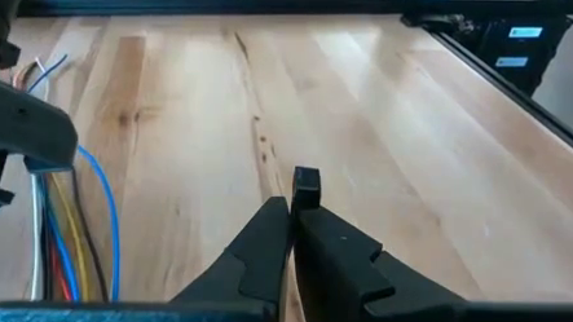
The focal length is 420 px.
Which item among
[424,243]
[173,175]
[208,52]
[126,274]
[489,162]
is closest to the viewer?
[126,274]

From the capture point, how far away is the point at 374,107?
34.6cm

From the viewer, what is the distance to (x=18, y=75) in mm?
333

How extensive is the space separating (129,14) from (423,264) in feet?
1.34

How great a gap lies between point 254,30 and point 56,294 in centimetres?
34.7

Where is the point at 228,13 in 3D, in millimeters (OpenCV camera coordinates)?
(-70, -175, 487)

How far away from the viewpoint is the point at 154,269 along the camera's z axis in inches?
7.94

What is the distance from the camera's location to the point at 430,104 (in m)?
0.36

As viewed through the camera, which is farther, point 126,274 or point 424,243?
point 424,243

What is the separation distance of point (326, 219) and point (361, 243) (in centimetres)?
1.4

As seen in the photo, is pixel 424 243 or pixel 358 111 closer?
pixel 424 243

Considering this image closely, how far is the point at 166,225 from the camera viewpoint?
22.4cm

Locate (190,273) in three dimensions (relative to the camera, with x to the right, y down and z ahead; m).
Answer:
(-0.047, 0.054, 0.202)

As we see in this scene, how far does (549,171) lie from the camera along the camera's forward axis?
0.979 ft

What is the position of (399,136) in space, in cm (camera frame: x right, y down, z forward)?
(8.2, -1.8, 31.6)

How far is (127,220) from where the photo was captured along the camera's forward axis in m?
0.22

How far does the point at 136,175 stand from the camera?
0.25 metres

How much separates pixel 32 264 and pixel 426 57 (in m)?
0.39

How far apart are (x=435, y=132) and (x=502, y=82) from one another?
0.425ft

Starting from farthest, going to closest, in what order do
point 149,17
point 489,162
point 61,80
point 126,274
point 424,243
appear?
point 149,17, point 61,80, point 489,162, point 424,243, point 126,274

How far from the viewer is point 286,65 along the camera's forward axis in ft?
1.29

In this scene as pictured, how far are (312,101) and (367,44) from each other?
0.15 meters

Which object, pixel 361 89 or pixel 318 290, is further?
pixel 361 89
